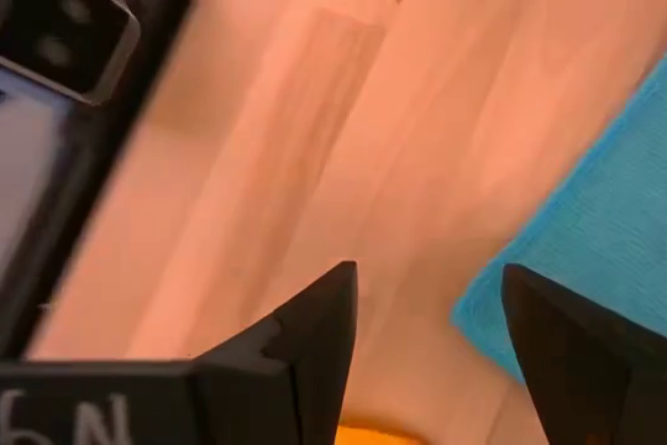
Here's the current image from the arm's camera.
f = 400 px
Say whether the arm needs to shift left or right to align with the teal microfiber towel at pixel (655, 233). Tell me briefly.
I'm going with right.

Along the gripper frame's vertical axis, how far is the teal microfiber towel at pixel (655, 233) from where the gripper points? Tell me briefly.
Nudge it 0.5 centimetres up.

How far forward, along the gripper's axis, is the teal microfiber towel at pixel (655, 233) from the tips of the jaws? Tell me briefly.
Roughly 3.1 centimetres ahead of the tips.

